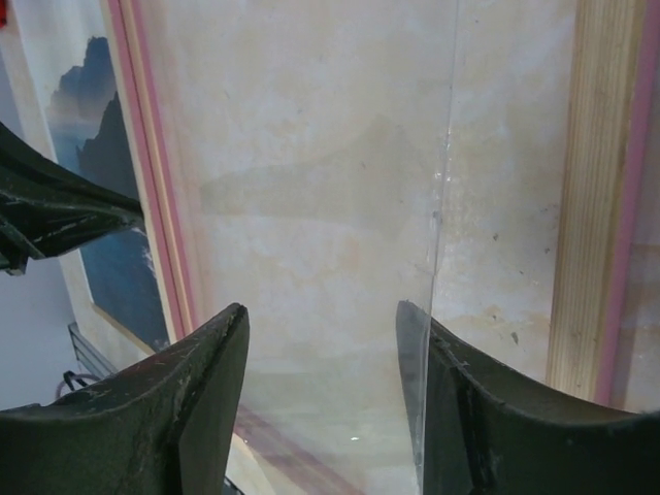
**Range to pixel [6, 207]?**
12.0 inches from the camera.

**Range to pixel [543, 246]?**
6.2 inches from the camera.

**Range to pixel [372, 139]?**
7.8 inches from the camera.

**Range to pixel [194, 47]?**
11.1 inches from the camera.

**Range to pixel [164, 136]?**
13.6 inches from the camera.

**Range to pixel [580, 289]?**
5.8 inches from the camera.

